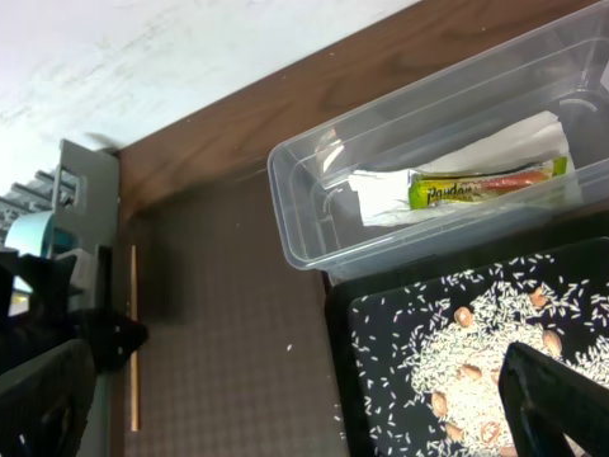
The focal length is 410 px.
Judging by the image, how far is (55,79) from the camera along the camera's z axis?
528 mm

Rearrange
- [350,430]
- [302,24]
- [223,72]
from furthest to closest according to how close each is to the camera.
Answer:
[223,72]
[302,24]
[350,430]

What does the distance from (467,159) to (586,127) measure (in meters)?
0.107

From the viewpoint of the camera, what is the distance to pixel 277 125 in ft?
1.798

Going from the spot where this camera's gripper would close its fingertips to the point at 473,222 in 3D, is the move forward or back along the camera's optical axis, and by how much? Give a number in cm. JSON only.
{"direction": "forward", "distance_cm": 25.7}

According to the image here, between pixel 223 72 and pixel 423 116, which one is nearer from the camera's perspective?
pixel 423 116

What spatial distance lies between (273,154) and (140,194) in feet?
1.012

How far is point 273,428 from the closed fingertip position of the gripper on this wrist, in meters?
0.361

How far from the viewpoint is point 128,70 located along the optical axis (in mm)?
536

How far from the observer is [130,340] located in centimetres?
44.1

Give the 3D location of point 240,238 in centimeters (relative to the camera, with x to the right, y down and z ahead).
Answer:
(-7.9, 1.2, 50.7)

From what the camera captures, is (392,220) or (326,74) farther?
(326,74)

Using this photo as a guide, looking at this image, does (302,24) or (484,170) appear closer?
(484,170)

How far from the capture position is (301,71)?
1.844 feet

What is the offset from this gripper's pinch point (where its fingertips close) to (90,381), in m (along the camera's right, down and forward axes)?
(-0.047, 0.002, 0.000)

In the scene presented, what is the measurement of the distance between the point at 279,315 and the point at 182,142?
318 millimetres

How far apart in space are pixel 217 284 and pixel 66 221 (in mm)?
226

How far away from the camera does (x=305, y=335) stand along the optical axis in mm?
432

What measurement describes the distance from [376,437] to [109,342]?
0.271 meters

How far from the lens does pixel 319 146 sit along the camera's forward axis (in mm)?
407

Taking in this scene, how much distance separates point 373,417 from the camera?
382 mm

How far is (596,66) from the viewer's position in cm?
36.9

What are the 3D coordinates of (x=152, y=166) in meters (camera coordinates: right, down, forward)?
(-0.232, -0.094, 0.621)

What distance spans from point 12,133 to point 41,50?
0.580ft

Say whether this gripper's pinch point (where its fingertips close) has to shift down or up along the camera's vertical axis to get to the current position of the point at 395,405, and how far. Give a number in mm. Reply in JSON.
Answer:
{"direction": "down", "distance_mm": 127}

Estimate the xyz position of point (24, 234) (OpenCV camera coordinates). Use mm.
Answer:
(-345, 7, 493)

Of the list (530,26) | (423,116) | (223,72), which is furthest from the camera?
(223,72)
